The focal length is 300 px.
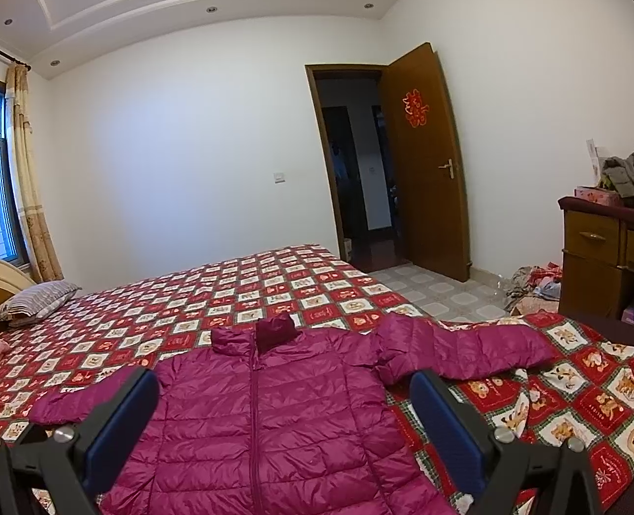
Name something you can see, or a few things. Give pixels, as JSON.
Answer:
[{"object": "brown wooden drawer cabinet", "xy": [611, 254]}]

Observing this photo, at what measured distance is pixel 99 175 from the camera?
6.661 feet

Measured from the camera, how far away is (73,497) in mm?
36

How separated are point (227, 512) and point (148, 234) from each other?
8.077ft

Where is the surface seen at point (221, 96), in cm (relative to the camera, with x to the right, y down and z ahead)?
(-77.7, -141.5, 226.2)

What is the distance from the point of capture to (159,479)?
0.282m

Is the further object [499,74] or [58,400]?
[499,74]

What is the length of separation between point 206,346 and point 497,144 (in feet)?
7.112

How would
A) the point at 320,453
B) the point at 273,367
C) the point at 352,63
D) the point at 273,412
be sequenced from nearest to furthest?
the point at 320,453, the point at 273,412, the point at 273,367, the point at 352,63

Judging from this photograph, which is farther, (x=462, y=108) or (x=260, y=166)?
(x=260, y=166)

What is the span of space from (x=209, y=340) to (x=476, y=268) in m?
2.292

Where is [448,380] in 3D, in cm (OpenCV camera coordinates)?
(21.1, 18.6, 41.5)

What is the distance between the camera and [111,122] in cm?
198.1

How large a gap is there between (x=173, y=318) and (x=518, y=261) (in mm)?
2158

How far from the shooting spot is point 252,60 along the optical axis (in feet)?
7.460

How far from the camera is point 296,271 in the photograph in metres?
1.202

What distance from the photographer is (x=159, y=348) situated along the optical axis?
2.283ft

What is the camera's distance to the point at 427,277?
2.688 metres
